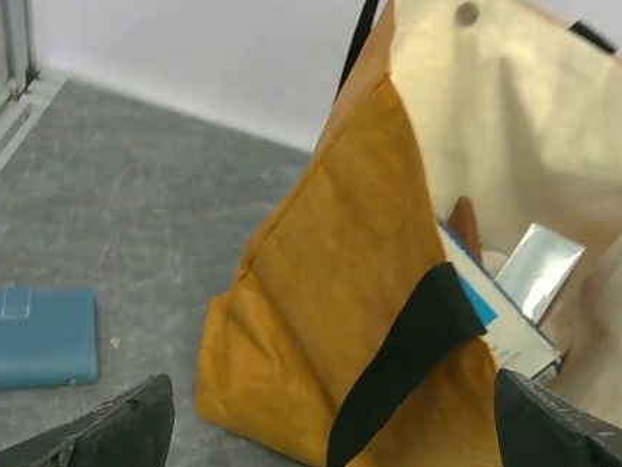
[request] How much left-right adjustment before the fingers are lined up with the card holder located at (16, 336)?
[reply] left: 225 millimeters
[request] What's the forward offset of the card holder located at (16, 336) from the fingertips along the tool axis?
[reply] about 166 millimeters
